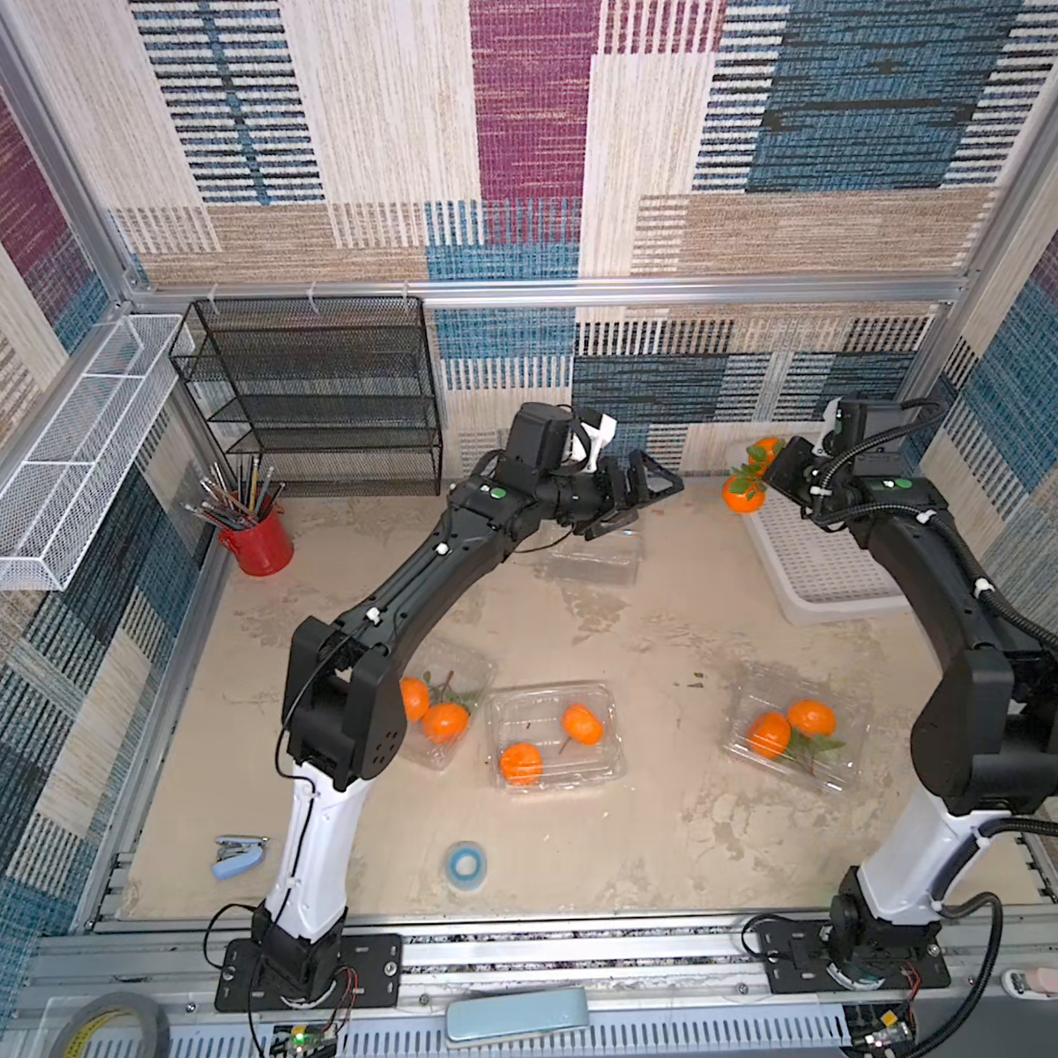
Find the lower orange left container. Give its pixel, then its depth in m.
(444, 723), 0.877 m
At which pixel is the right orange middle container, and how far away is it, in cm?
(578, 719), 88.8 cm
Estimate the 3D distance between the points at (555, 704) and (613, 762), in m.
0.125
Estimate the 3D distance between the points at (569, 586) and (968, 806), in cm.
64.4
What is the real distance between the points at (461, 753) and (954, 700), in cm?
60.7
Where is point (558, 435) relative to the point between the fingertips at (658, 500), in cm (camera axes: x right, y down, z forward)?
-13.0, -5.8, -13.1
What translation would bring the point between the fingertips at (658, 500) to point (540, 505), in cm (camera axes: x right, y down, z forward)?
-14.9, 1.6, -13.6
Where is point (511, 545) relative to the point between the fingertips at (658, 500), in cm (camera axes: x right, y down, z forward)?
-17.9, 5.7, -15.3
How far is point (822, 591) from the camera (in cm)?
107.0
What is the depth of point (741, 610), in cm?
103.7
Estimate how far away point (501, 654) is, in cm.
100.9
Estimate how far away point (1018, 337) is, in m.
0.885
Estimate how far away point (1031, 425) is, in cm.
86.7
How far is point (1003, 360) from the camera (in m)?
0.917
